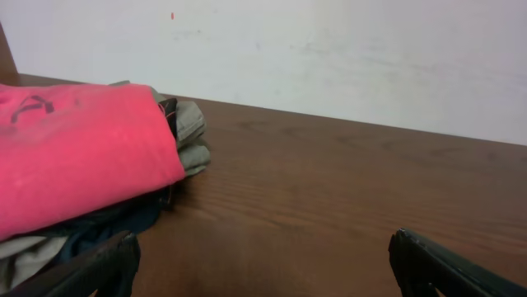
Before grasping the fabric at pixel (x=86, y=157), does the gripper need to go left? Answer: Yes
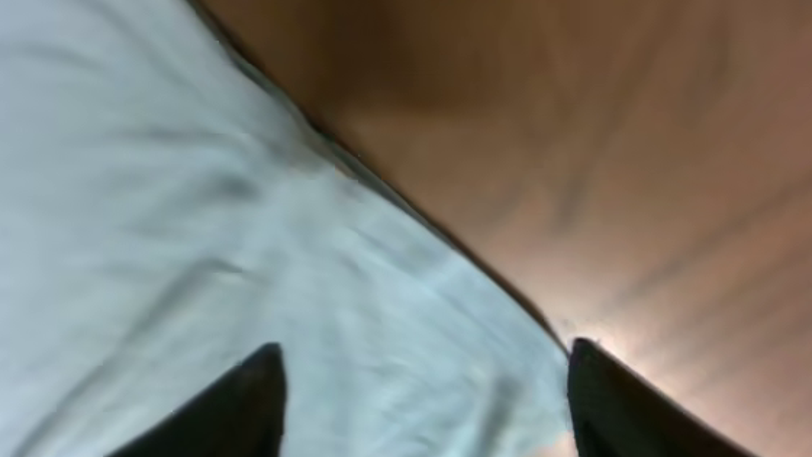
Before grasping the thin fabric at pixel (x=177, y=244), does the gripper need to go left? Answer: Yes
